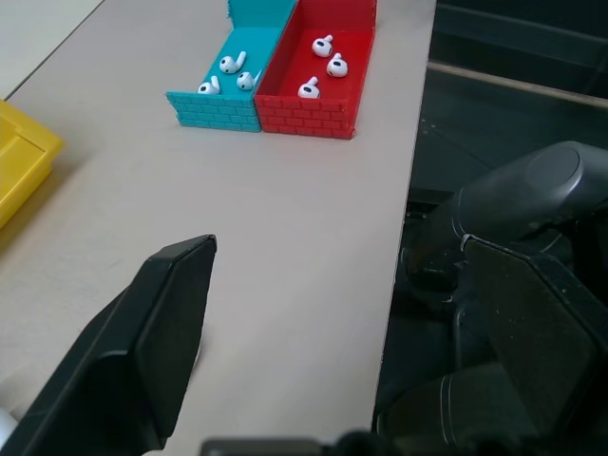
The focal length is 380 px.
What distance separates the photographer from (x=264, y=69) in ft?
0.963

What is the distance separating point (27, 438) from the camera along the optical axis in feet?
0.158

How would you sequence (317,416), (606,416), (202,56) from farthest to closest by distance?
(202,56) > (317,416) > (606,416)

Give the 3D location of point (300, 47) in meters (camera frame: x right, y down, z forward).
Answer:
(-0.003, -0.172, 0.348)

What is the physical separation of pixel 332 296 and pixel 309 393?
0.056 metres

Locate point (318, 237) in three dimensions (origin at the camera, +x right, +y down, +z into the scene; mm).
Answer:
(9, 5, 244)

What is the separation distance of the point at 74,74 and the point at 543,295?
43.4cm

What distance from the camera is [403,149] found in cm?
27.6

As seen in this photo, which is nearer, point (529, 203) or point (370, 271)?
point (370, 271)

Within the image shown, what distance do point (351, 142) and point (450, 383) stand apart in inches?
10.05

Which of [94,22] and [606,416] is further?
[94,22]

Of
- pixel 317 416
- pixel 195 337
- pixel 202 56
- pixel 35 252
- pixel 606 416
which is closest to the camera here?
pixel 606 416

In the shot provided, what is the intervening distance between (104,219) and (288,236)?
136 millimetres

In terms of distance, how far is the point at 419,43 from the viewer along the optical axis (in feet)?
1.108

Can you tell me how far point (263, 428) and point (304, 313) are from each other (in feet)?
0.211

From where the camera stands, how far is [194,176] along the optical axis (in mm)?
280

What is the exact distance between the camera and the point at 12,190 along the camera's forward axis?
0.259m

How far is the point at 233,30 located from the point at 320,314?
30.5cm

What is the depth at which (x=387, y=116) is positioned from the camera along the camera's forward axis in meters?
0.295

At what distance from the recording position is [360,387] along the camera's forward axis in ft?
0.637

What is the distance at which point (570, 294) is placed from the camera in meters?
0.068

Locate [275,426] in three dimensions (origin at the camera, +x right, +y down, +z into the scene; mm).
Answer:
(-15, 99, 187)
